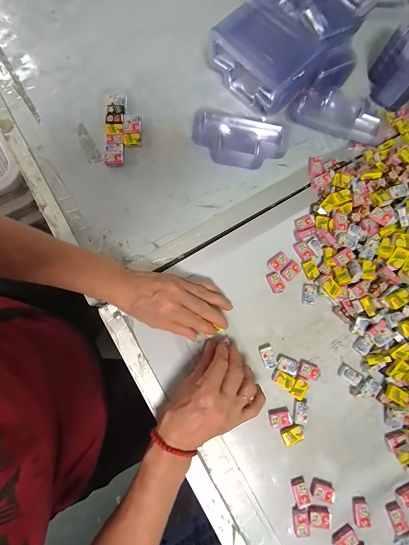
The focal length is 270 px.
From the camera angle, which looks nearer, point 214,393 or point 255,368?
point 214,393

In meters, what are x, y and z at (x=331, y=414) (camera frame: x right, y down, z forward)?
(0.165, 0.184, 0.352)

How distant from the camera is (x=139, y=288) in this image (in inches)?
12.44

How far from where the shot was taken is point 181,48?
0.428m

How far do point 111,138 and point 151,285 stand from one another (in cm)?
24.3

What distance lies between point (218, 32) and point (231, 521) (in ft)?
2.072

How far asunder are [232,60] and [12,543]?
1.880ft

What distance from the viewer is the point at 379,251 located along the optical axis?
354 millimetres

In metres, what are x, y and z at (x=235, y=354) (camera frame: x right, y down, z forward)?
(0.038, 0.100, 0.331)

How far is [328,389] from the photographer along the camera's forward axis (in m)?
0.355

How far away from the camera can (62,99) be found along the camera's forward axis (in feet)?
1.403

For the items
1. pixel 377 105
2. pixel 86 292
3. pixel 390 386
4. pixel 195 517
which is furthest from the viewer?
pixel 195 517

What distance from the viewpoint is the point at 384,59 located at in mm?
427

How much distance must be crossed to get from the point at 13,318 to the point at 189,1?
0.695m

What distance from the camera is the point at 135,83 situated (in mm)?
427

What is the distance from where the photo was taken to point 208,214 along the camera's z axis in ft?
1.298

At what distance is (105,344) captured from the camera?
51.9 centimetres

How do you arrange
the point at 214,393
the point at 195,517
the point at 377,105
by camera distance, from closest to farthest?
the point at 214,393 < the point at 377,105 < the point at 195,517

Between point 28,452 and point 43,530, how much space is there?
63 mm

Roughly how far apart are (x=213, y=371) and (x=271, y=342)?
4.14 inches

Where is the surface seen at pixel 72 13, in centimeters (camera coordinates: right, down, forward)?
(-22.4, -43.9, 46.1)

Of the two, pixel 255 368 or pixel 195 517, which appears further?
pixel 195 517
